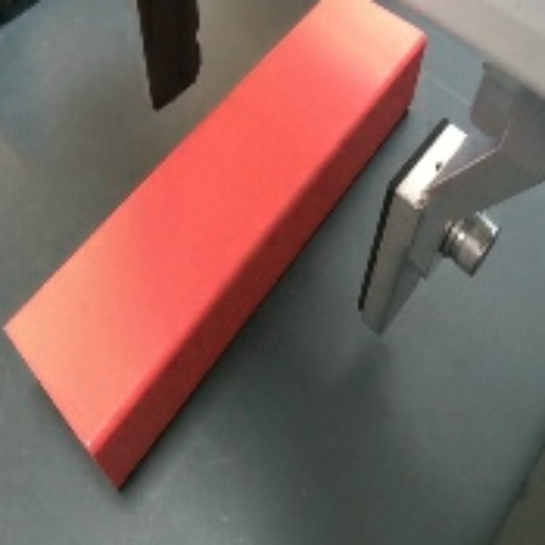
Comparing the surface at (x=284, y=415) with the surface at (x=369, y=228), the object at greater depth is the surface at (x=369, y=228).
The estimated distance from the surface at (x=98, y=17) to the surface at (x=369, y=228) is 148 mm.
Of the surface at (x=35, y=132) and the surface at (x=537, y=440), the lower depth value goes to the surface at (x=537, y=440).
